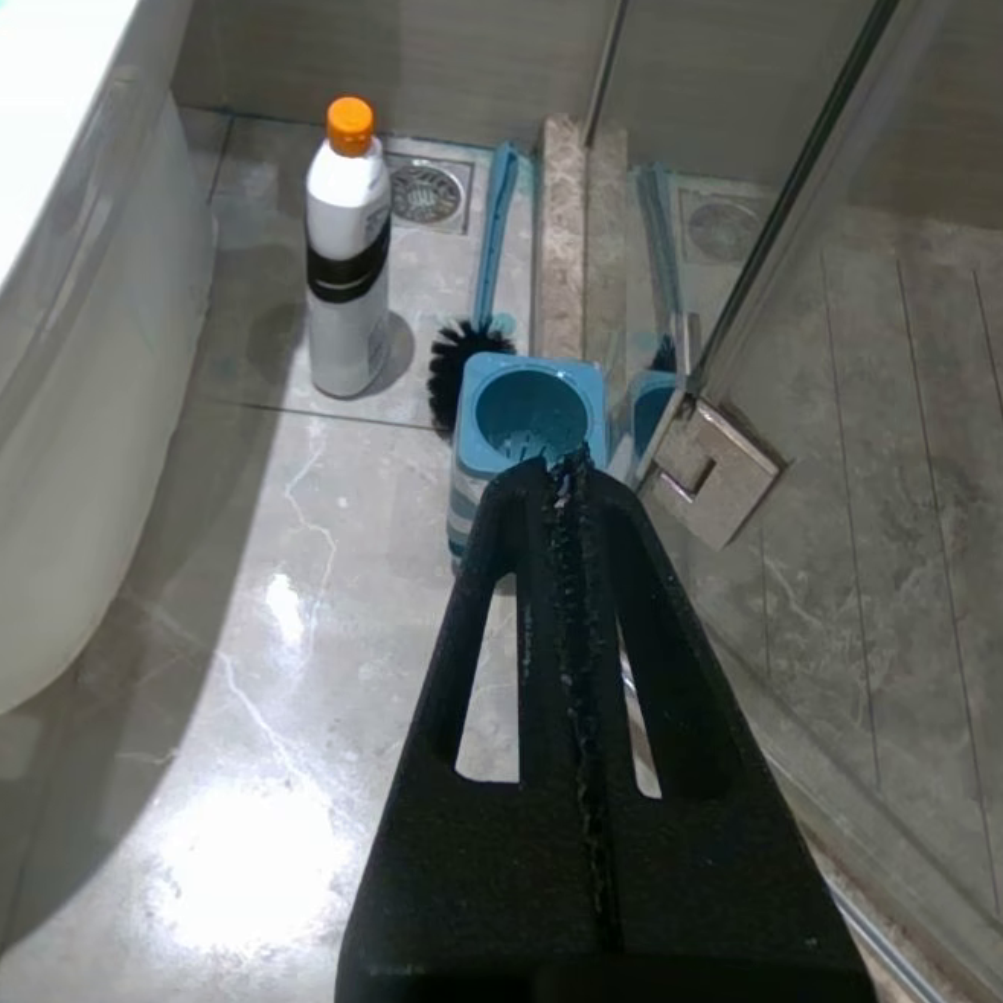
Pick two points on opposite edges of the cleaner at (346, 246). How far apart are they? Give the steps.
Real span ≈ 6.1 cm
Endpoints: (307, 246), (387, 246)
Span in the image = 387 - 307 = 80 px
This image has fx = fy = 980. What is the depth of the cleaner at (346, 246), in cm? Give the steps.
Depth = focal length * real span / span in the image = 980 * 6.1 / 80 = 74.7 cm
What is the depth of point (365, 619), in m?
0.78
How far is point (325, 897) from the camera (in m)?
0.68
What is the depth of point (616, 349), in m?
0.84
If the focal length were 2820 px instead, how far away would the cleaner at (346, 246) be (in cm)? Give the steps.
Depth = focal length * real span / span in the image = 2820 * 6.1 / 80 = 215.0 cm
